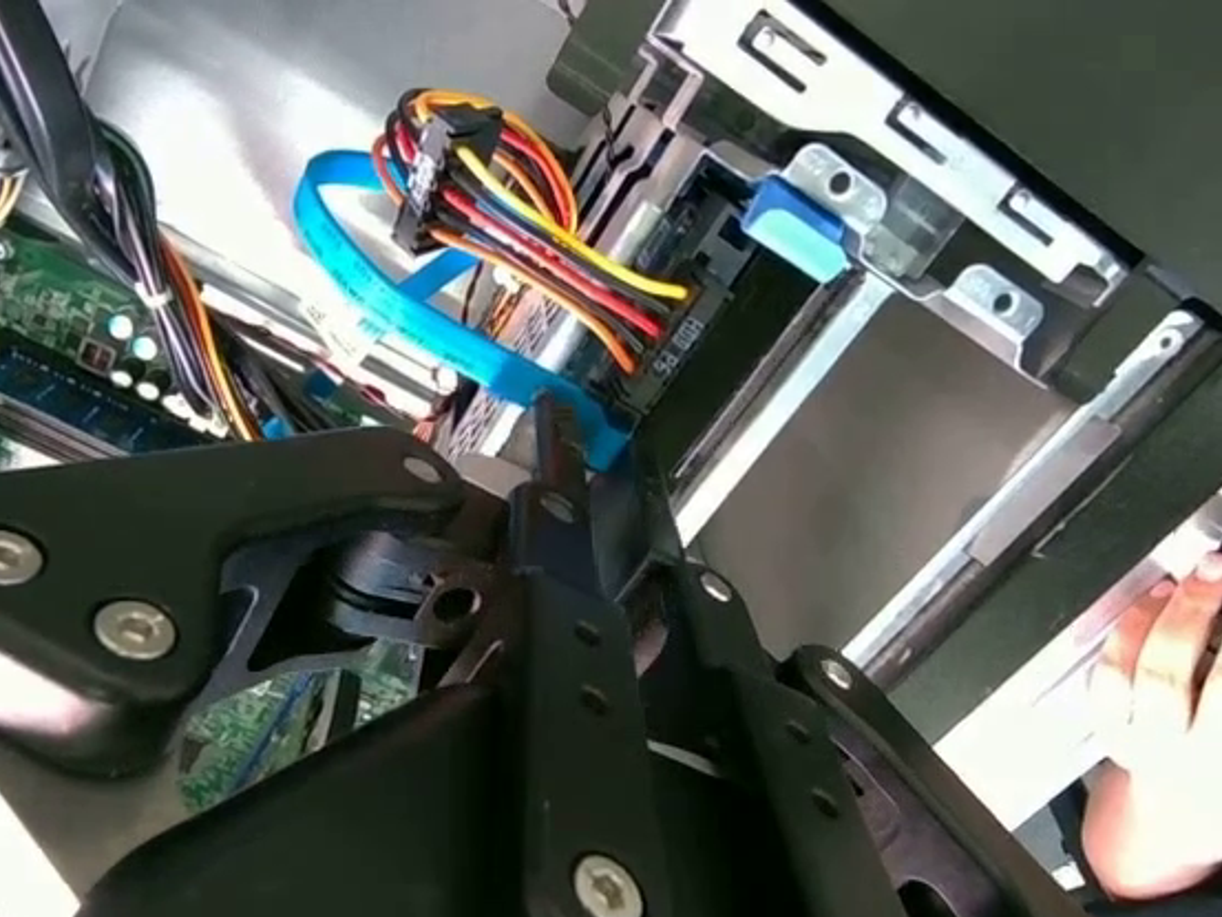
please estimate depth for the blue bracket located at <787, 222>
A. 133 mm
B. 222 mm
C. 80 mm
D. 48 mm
A
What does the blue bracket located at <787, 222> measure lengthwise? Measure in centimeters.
1.8 cm
